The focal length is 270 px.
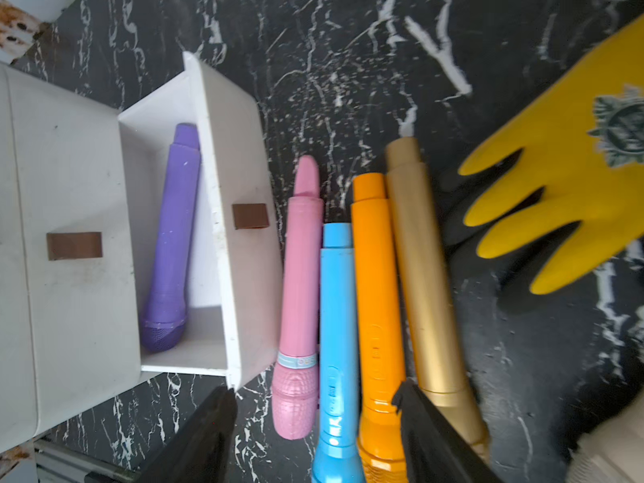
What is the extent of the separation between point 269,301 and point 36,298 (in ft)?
0.577

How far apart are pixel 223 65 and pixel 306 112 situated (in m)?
0.127

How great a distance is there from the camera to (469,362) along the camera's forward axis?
0.705ft

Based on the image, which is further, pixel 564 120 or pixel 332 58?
pixel 332 58

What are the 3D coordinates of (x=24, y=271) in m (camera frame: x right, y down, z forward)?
(-0.221, 0.021, 0.195)

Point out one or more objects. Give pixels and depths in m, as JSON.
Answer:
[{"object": "purple microphone", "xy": [173, 234], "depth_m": 0.295}, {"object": "yellow glove", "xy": [594, 167], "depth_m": 0.161}]

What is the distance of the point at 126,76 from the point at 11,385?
0.377m

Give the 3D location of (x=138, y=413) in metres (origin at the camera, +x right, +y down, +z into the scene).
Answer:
(-0.271, 0.237, 0.389)

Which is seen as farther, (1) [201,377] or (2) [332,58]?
(1) [201,377]

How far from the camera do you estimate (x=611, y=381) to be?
0.590ft

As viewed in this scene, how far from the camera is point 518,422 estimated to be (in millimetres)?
201

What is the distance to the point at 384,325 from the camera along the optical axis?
0.211 m

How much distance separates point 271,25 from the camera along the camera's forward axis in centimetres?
28.1

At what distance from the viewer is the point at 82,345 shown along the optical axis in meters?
0.221

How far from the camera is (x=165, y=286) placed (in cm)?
29.6

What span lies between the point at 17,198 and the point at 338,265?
0.246 m

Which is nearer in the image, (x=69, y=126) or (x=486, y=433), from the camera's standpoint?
(x=486, y=433)

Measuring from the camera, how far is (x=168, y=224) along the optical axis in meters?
0.293
